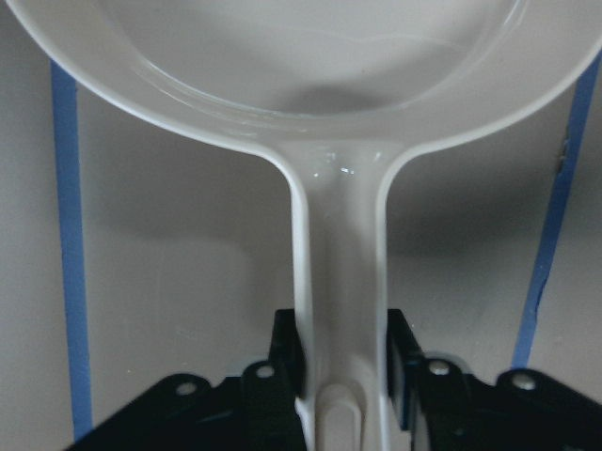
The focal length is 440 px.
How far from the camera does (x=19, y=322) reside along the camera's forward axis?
213mm

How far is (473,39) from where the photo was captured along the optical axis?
0.191 metres

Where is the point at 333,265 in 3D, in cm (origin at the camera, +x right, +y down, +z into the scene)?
(0.8, 1.4, 15.0)

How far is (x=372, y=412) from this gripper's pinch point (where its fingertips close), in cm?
2.9

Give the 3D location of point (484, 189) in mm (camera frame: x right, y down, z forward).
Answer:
(89, -18, 223)

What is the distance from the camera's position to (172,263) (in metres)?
0.214

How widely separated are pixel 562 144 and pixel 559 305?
9.0 cm

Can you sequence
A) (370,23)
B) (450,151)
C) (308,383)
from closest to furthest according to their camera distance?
1. (308,383)
2. (370,23)
3. (450,151)

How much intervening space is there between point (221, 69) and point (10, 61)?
0.290 ft

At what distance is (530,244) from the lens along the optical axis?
23.4 centimetres

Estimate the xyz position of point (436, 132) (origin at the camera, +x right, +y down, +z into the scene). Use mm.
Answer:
(45, -32, 153)

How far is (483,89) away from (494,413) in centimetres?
12.4

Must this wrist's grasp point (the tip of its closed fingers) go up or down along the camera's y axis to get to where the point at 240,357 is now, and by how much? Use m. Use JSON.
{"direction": "down", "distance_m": 0.031}

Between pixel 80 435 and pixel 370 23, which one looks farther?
pixel 80 435

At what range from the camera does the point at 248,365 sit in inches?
4.42

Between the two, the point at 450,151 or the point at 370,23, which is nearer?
the point at 370,23

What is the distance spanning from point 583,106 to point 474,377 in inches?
6.73

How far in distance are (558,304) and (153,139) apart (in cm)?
23.0

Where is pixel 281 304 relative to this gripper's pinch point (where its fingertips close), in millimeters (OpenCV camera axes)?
(-25, 3, 67)

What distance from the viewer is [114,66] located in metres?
0.160

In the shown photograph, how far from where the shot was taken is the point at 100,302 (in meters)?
0.215

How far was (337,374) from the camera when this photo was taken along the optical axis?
0.492ft

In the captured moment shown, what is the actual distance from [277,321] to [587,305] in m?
0.199

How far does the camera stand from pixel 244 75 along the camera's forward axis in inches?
7.43

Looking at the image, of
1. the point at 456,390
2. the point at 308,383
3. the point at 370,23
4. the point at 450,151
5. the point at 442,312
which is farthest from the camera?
the point at 442,312

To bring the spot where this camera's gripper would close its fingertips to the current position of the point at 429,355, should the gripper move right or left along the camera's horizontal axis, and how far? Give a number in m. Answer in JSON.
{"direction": "right", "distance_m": 0.021}
